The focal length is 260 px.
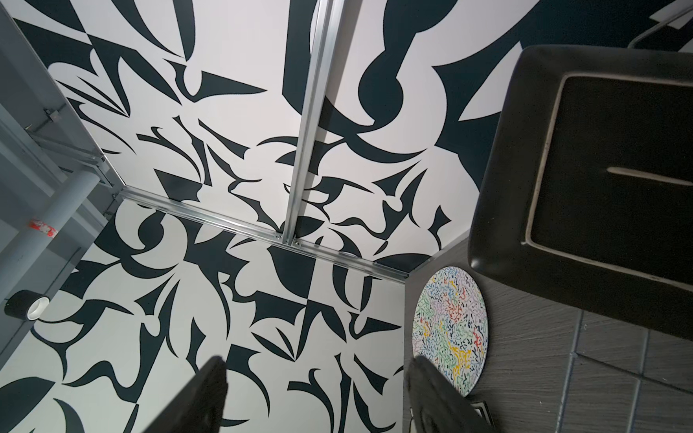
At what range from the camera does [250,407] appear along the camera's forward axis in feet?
2.06

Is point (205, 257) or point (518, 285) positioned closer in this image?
point (518, 285)

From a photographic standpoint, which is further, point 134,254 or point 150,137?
point 134,254

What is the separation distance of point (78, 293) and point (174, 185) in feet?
1.16

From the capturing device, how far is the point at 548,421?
0.36 metres

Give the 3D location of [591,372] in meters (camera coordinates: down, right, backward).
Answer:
(0.168, 0.281, -0.338)

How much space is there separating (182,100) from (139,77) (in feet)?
0.25

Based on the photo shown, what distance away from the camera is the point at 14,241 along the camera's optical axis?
1510 mm

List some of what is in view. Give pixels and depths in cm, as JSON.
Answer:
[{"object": "black plate", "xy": [611, 174], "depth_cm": 22.3}]

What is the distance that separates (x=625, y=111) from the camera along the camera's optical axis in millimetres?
224

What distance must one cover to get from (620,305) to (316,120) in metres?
0.40

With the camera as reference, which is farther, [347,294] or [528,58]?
[347,294]

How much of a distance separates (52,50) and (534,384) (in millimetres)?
934

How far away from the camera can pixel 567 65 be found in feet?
0.77

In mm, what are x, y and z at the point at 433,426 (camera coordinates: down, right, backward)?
(60, 26, -84)

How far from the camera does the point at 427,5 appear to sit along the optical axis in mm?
338

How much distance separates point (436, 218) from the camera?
0.66 meters

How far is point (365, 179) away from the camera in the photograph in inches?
23.43
